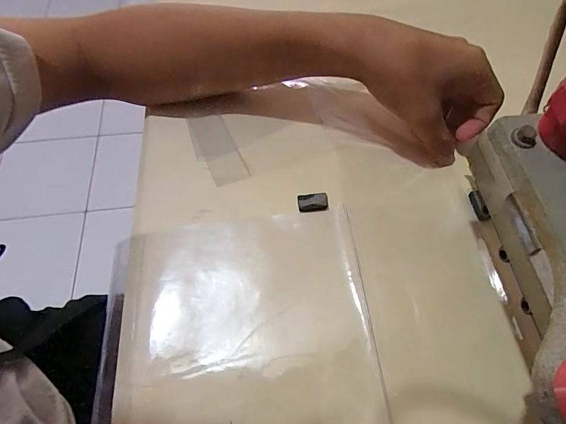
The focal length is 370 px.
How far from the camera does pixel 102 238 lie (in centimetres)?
131.5

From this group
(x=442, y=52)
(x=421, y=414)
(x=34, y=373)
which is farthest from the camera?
(x=34, y=373)

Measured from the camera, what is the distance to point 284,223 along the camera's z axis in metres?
0.275

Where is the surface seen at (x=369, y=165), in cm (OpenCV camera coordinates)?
(7.1, -3.8, 29.2)

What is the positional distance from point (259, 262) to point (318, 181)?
0.076 metres

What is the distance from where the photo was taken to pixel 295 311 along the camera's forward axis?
25.0cm

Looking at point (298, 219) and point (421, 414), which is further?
point (298, 219)

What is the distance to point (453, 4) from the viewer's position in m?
0.414

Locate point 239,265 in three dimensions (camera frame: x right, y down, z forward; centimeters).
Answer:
(-3.1, 3.8, 26.7)

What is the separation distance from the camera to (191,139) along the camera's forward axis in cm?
31.7

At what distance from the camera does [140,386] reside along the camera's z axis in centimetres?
23.0

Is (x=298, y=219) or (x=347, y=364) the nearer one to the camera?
(x=347, y=364)

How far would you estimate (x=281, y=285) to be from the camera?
259mm

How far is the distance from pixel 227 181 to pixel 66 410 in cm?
33.5

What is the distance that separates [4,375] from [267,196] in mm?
347

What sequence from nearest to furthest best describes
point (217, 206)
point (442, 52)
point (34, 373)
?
point (442, 52) → point (217, 206) → point (34, 373)

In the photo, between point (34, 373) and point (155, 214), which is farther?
point (34, 373)

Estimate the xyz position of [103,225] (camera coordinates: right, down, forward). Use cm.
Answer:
(-61.0, 4.6, 131.7)

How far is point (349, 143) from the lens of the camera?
0.297 m

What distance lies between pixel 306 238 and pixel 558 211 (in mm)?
157

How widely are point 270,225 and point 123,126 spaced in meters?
1.340

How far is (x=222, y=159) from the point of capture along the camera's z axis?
0.298 metres

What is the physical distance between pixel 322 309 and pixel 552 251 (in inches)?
5.51
